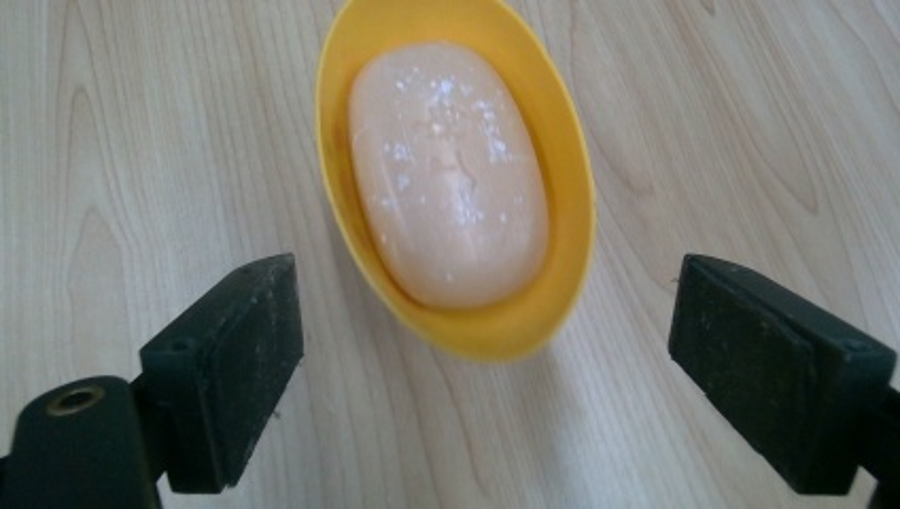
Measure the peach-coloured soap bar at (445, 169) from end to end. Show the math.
Physical size ≈ 8.6 cm
Edge pixels: (410, 44), (484, 303)
Size in the image = √((484 - 410)² + (303 - 44)²) = 269 px
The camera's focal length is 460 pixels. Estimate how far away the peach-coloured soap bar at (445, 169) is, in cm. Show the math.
Distance from the camera = focal length · physical size / size in the image = 460 · 8.6 / 269 = 14.7 cm
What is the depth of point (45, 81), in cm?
20.4
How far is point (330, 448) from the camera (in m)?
0.167
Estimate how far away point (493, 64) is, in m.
0.156
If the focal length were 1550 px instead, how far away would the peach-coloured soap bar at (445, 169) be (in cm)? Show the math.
Distance from the camera = focal length · physical size / size in the image = 1550 · 8.6 / 269 = 49.6 cm
